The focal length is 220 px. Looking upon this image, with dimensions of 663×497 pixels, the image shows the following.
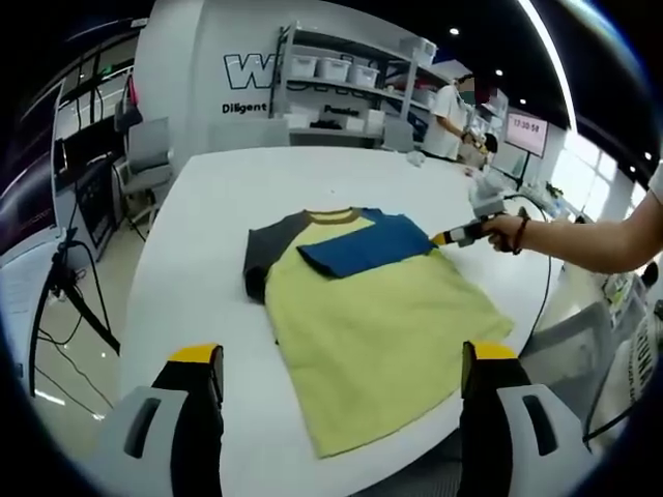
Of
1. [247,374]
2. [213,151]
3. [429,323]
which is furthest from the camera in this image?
[213,151]

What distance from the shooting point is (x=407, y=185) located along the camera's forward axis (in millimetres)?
774

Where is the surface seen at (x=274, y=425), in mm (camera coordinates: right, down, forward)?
(-63, 177, 161)

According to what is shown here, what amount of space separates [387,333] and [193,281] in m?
0.298

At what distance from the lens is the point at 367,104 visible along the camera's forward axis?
2.663 m

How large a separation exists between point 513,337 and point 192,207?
74.2 cm

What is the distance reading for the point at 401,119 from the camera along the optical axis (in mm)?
2346

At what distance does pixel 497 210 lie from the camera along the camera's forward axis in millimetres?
317

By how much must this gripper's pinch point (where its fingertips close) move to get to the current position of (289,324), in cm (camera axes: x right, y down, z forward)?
(-5.6, 4.5, 13.4)

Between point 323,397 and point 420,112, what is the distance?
3.961m

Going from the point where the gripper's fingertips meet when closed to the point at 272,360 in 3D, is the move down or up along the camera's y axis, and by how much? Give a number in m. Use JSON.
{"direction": "down", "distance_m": 0.079}

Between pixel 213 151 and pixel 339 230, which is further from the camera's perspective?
pixel 213 151

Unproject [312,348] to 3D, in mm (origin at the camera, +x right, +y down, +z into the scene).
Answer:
(-28, 118, 239)

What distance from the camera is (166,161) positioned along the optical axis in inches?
59.33

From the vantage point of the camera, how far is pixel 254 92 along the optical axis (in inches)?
76.91

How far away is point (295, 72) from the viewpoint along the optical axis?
159.8cm

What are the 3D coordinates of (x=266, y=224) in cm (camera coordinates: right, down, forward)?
(-14.3, -4.9, 43.4)

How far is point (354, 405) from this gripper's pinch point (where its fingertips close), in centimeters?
13.6

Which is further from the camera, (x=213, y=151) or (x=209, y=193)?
(x=213, y=151)

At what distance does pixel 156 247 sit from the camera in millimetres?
324

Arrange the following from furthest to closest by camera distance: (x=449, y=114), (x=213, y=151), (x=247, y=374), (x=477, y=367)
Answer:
(x=449, y=114)
(x=213, y=151)
(x=247, y=374)
(x=477, y=367)

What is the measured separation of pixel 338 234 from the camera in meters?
0.431

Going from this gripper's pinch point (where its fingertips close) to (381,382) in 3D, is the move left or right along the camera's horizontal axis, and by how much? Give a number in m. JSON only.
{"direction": "right", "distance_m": 0.054}

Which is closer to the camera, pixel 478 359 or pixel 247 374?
pixel 478 359

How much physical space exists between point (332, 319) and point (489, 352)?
22.1 cm

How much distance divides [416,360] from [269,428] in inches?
7.51

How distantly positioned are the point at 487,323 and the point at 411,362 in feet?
0.571
